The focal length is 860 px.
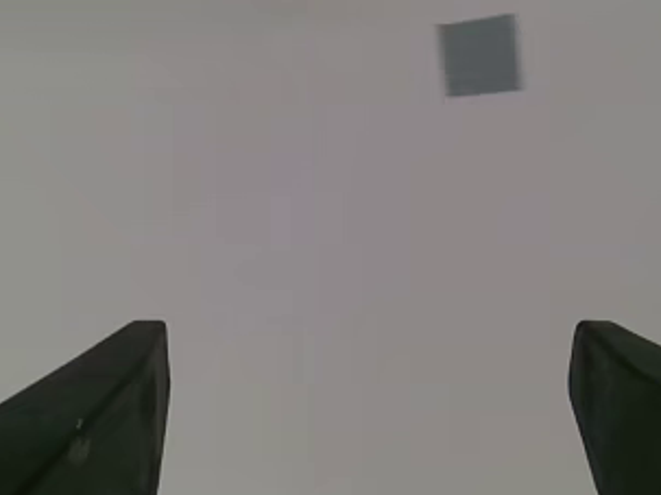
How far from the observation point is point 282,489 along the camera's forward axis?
0.279m

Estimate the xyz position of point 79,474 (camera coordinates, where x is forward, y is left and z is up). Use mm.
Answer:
(73, 22, -19)

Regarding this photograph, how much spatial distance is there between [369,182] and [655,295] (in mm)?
96

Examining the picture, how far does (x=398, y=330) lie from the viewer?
279mm

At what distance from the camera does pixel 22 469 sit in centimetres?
6.6

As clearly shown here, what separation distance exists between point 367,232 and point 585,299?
0.072 meters

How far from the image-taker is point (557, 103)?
27.6 centimetres

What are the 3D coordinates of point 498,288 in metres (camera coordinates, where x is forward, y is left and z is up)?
(0.278, -0.053, -0.013)

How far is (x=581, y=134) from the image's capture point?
27.6 cm

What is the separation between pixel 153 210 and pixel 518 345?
0.126m

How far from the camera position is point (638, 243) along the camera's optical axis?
0.275m

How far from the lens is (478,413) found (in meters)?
0.277

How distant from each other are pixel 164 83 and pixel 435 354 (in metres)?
0.126

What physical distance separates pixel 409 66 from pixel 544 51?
0.141 ft

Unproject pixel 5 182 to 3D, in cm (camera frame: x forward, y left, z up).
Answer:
(28.7, 11.1, 2.2)

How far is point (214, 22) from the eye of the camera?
28.1cm

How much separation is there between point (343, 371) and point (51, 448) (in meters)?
0.212

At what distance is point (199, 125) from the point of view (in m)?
0.283
